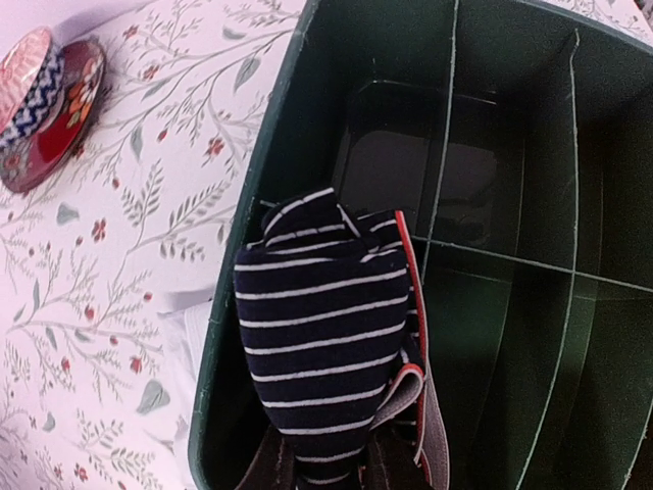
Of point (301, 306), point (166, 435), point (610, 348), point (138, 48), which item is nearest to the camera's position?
point (301, 306)

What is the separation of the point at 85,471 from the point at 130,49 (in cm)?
36.1

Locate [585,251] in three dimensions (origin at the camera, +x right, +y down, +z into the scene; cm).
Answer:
(14.7, 0.5, 16.2)

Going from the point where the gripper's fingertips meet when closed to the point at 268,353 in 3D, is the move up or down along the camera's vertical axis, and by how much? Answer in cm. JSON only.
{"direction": "up", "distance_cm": 3.1}

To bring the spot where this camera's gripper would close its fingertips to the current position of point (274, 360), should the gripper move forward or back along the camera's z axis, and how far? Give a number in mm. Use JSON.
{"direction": "back", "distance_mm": 29}

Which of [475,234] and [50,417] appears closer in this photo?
[475,234]

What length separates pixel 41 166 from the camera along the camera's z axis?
227 mm

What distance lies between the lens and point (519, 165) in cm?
18.0

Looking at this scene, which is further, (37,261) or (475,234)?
(37,261)

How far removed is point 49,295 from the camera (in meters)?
0.215

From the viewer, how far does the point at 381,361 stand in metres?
0.065

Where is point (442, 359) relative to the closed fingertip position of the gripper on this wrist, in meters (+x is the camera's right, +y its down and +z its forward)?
(0.058, 0.009, 0.074)

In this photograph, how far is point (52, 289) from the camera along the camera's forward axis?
216 mm

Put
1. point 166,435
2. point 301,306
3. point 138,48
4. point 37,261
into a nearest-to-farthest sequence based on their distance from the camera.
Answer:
point 301,306
point 166,435
point 37,261
point 138,48

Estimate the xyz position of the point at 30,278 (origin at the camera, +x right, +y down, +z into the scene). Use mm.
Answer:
(-257, 31, 222)

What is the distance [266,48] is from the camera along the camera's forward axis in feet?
0.724

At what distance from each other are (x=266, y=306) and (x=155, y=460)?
0.208 metres

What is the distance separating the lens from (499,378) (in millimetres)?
154

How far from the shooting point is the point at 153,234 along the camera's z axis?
8.19 inches

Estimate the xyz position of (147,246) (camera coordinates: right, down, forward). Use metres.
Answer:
(-0.119, 0.003, 0.207)

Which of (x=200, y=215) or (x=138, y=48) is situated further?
(x=138, y=48)

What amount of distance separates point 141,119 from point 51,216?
115 mm

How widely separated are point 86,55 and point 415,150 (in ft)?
1.009

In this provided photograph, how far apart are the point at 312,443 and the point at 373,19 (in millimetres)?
178

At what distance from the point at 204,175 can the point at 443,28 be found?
0.164m

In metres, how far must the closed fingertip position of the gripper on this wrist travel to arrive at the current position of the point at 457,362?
0.099

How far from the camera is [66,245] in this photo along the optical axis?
0.720ft
